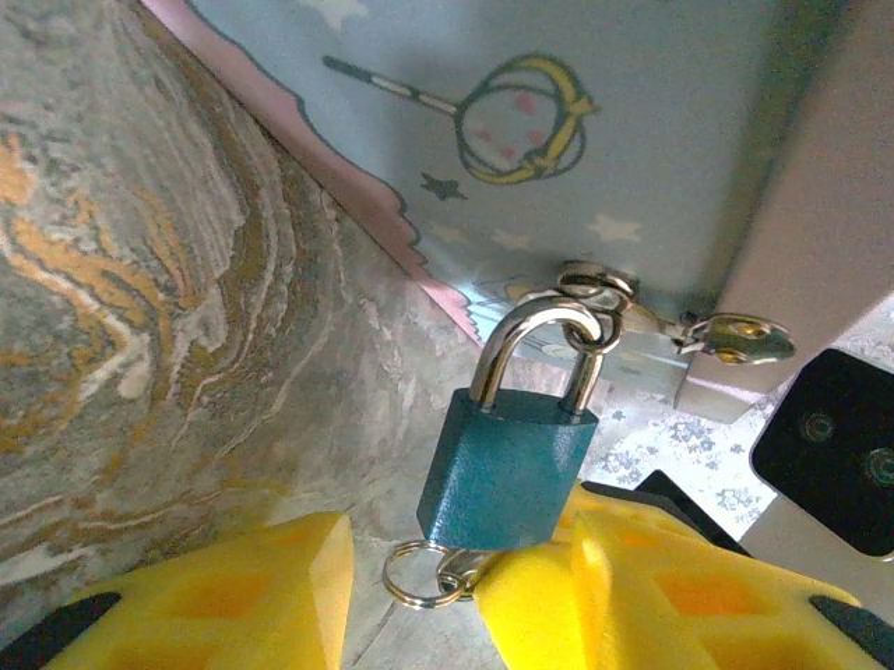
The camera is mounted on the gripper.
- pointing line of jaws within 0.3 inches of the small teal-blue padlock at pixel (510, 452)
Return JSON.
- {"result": false}
